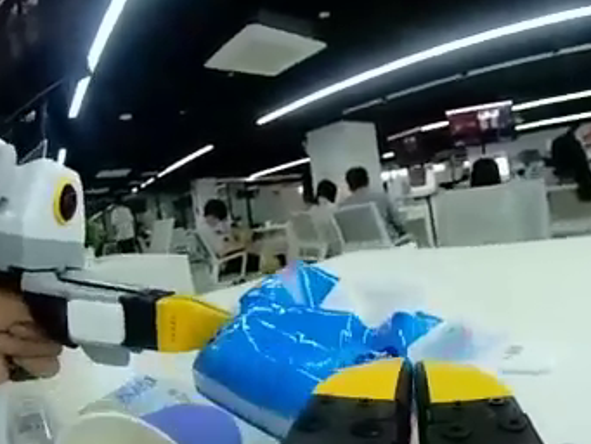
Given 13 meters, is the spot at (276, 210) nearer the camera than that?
yes
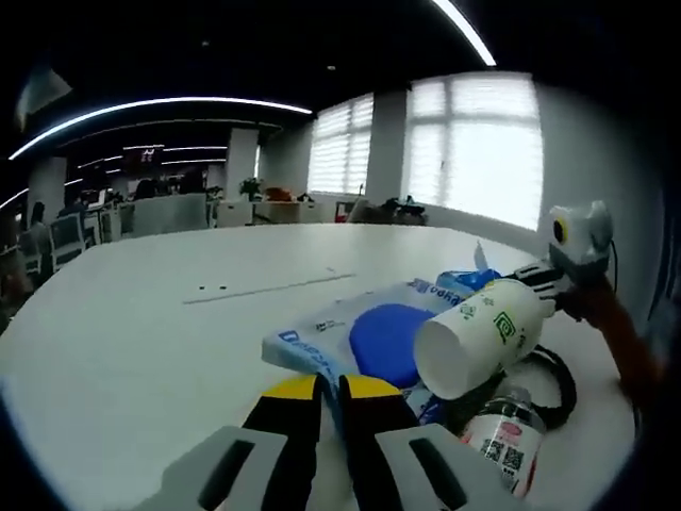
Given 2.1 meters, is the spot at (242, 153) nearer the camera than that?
no
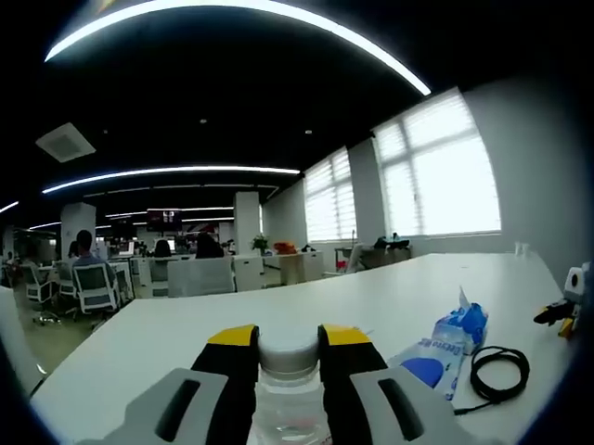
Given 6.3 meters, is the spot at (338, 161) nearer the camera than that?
yes
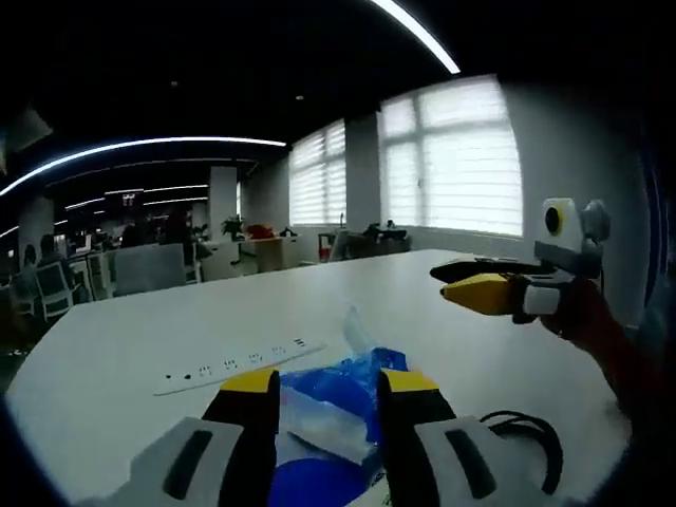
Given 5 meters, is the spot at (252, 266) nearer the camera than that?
yes
